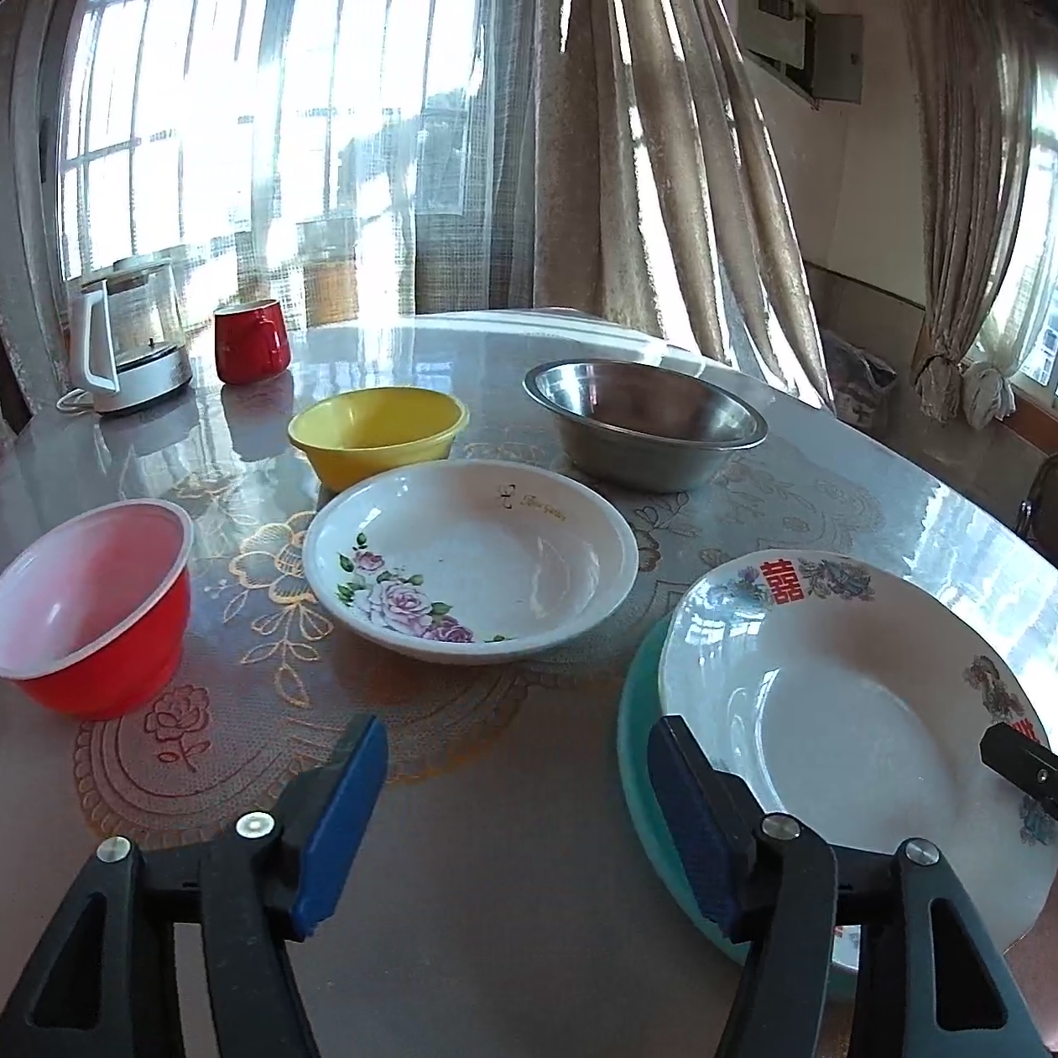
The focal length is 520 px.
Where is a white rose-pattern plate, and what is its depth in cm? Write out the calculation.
Pixel: (446, 562)
Edge pixels: (303, 561), (637, 561)
Size in pixels = 637 - 303 = 334 px
Actual size ≈ 14.6 cm
Depth = focal length · actual size / size in pixels = 520 · 14.6 / 334 = 22.7 cm
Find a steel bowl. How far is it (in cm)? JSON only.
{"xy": [675, 448], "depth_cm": 28.1}
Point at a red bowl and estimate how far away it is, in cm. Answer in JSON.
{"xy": [83, 619], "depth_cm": 19.1}
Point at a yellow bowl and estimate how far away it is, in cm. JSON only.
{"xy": [340, 429], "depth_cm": 33.1}
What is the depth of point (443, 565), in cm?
25.1
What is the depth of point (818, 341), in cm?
123.6
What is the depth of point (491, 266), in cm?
101.4
